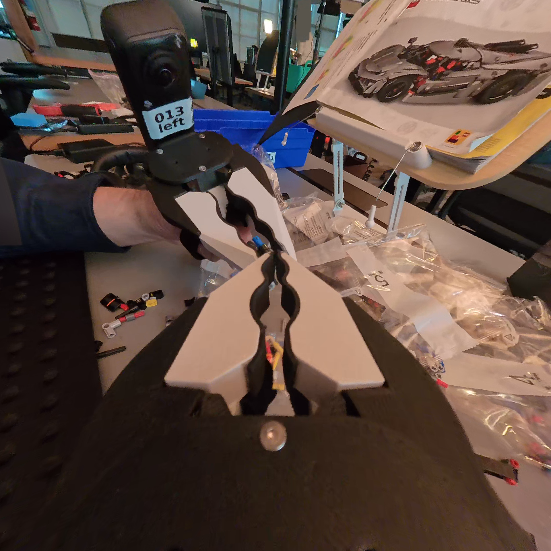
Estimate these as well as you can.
Is pixel 513,395 in front of pixel 39,183, as seen from the camera? Write 1 for yes and 0 for no.

1

Check the photo: how much farther is pixel 6,264 than pixel 538,71?

Roughly 2.2 inches farther from the camera.

Not the pixel distance, the real one: how far is pixel 480,260 from pixel 6,264?

roughly 28.0 inches

Has pixel 480,260 got more than 10 inches of space between it and the camera? Write 1 for yes and 0 for no.

1

